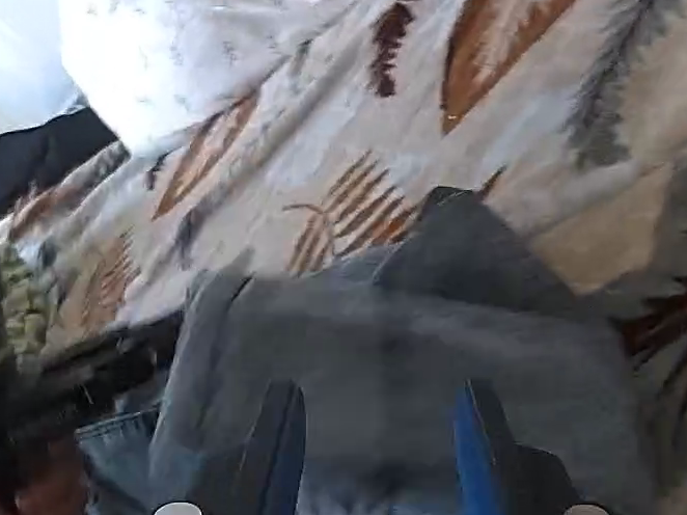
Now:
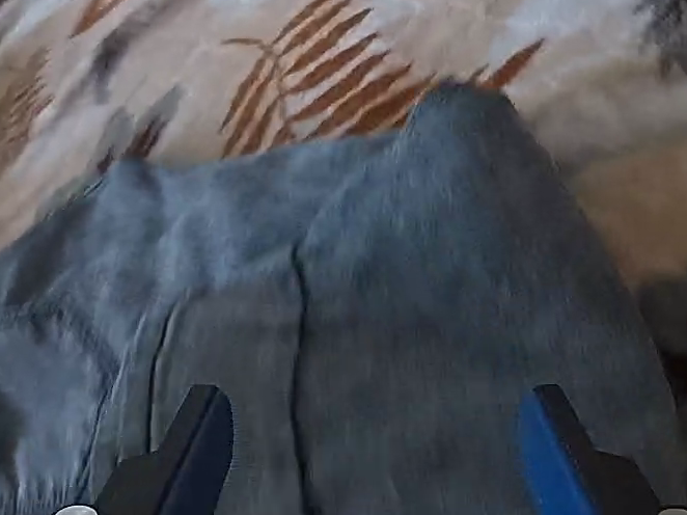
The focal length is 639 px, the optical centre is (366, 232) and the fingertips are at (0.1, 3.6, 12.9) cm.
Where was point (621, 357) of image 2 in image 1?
[569, 350]
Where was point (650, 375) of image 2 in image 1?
[589, 356]
